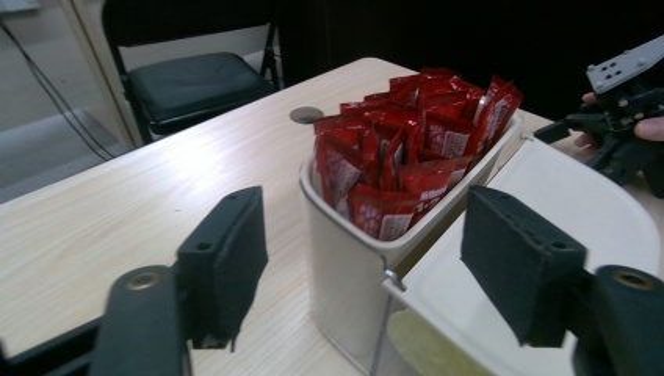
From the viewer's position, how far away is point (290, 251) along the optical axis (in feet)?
1.003

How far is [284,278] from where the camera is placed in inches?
11.22

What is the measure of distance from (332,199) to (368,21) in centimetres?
133.6

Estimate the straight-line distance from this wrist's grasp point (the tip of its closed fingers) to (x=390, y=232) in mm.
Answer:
42

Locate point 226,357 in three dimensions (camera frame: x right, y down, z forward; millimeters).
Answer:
(-73, 119, 235)

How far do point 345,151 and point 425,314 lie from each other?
80mm

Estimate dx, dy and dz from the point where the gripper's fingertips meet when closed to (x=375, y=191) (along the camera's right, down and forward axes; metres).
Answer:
(0.007, -0.005, 0.026)

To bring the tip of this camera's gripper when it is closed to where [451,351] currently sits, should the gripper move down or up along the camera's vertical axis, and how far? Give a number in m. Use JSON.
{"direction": "down", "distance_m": 0.064}

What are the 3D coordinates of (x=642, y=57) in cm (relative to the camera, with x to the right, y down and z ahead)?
(28.9, -12.1, 31.2)

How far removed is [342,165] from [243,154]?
271mm

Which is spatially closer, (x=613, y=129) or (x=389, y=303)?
(x=389, y=303)

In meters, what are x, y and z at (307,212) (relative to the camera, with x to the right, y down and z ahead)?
(-0.012, 0.013, 0.177)

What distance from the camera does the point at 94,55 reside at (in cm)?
119.8

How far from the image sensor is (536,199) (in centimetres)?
19.3

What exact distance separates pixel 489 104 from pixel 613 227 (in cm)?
9.4

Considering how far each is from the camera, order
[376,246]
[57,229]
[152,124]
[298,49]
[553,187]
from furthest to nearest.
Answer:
[298,49] → [152,124] → [57,229] → [553,187] → [376,246]

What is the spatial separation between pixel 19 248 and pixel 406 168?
0.346 metres

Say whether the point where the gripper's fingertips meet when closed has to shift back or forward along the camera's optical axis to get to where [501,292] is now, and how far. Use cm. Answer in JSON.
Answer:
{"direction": "back", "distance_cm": 3.3}

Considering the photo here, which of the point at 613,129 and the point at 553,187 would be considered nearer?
the point at 553,187

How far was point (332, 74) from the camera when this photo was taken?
0.597 meters

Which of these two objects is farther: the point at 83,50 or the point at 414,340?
the point at 83,50

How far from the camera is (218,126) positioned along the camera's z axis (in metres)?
0.458

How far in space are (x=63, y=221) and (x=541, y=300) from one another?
1.286 feet

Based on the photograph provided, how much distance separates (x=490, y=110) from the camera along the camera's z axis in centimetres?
19.9

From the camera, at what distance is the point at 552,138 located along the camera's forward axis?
424 mm

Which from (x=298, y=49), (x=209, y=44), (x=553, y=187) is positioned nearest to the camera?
(x=553, y=187)

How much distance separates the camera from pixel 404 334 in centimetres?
16.2
